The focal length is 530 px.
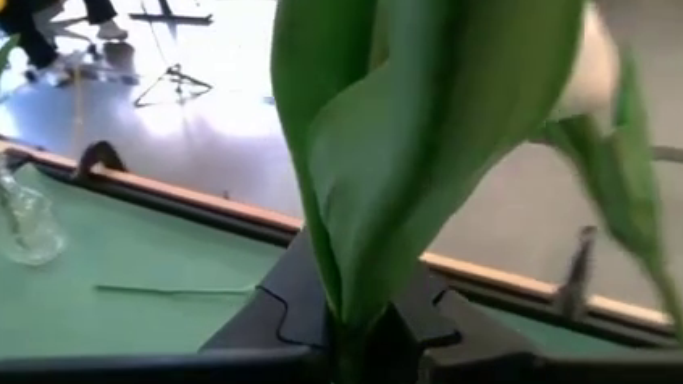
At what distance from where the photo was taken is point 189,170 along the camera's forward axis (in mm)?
2094

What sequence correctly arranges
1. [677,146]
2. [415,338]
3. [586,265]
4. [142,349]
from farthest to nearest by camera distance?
[677,146] > [142,349] > [586,265] > [415,338]

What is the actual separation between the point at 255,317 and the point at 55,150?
2.691m

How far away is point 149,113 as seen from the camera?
2.464 meters

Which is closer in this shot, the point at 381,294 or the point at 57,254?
the point at 381,294

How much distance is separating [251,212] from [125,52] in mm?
2850

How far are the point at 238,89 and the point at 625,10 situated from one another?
6.059 feet

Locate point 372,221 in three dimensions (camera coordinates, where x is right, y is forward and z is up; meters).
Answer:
(0.004, 0.070, -0.004)

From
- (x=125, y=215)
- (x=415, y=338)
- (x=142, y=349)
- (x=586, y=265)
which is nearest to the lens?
(x=415, y=338)

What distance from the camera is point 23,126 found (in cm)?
259.0

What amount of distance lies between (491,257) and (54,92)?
8.225ft

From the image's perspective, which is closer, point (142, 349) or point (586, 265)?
point (586, 265)

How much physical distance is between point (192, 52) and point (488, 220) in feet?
6.477

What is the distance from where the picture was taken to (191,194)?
2.057ft

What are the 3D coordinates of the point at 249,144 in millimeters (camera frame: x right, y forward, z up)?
(-388, 2163, 201)

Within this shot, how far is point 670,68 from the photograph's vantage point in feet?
6.915

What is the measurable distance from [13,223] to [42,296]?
3.50 inches

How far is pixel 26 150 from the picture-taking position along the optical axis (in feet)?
2.483

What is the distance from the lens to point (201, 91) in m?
2.550

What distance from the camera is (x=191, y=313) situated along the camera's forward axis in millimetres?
514

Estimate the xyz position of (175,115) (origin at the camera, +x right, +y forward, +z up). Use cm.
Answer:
(-79.6, 242.5, 36.7)

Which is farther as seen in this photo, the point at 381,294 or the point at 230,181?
the point at 230,181

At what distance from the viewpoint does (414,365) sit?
6.5 centimetres
